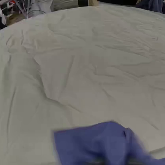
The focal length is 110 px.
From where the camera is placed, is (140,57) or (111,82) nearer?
(111,82)

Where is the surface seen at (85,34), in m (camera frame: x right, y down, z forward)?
(0.002, -0.117, 0.269)

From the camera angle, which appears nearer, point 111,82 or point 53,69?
point 111,82

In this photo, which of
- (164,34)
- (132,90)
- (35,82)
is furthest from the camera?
(164,34)

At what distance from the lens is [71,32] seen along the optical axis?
0.949 ft

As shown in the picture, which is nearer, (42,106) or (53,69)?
(42,106)

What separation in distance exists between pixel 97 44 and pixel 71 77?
0.343 feet

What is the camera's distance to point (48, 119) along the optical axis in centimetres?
13.2

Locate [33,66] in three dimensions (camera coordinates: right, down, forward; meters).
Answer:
(-0.094, -0.033, 0.209)

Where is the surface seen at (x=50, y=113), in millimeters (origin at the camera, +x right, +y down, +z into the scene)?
(-42, 36, 137)

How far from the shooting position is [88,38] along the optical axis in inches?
9.92

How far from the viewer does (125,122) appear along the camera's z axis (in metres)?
0.114

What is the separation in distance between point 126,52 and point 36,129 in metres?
0.195

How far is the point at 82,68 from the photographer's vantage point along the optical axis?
0.184 meters

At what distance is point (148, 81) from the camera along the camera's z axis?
149 millimetres

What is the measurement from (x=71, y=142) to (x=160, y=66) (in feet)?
0.626

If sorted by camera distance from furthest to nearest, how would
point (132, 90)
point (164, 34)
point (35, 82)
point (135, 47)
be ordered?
point (164, 34) → point (135, 47) → point (35, 82) → point (132, 90)

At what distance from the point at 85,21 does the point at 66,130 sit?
33.7cm

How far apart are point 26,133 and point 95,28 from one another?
11.32 inches

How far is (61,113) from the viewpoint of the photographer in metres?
0.134

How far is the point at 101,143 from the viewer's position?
9.1 cm

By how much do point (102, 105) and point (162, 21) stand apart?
0.521 meters

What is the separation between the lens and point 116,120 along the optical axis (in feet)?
0.387
